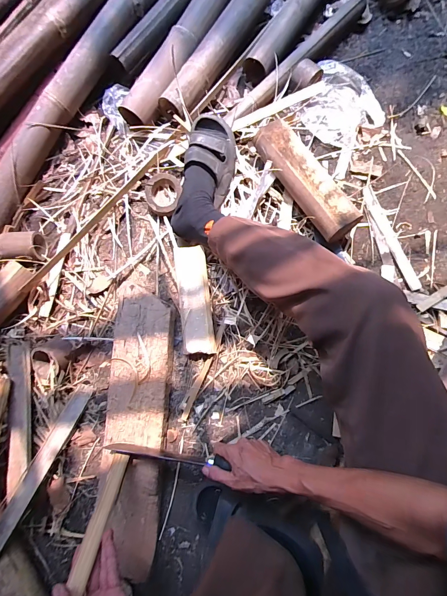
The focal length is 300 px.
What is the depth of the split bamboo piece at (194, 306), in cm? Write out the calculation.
Endpoints: (188, 246), (200, 353)
Physical span: about 23.4 cm
Apparent span = sqrt((200 - 188)^2 + (353 - 246)^2) = 108 px
Depth = focal length * physical span / apparent span = 300 * 23.4 / 108 = 65.0 cm
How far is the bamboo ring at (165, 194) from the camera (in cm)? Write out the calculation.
Endpoints: (162, 172), (162, 216)
Physical span: about 10.4 cm
Apparent span = 216 - 172 = 44 px
Depth = focal length * physical span / apparent span = 300 * 10.4 / 44 = 70.9 cm
